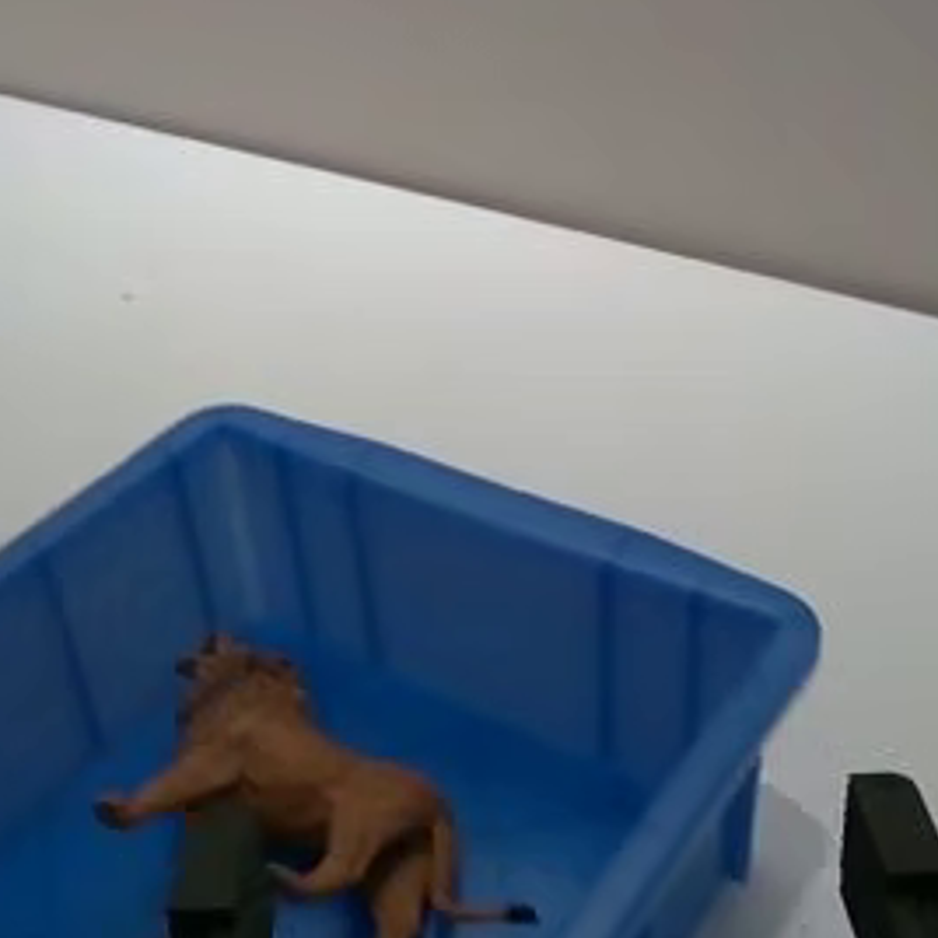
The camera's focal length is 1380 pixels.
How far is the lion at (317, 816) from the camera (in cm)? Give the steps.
True size ~ 8.5 cm
Edges: (179, 729), (481, 919)
Size in the image = sqrt((481 - 179)**2 + (919 - 729)**2) = 357 px
Distance from the camera = focal length * true size / size in the image = 1380 * 8.5 / 357 = 32.9 cm
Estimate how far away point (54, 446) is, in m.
0.49
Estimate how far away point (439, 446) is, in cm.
48.0
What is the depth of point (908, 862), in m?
0.16
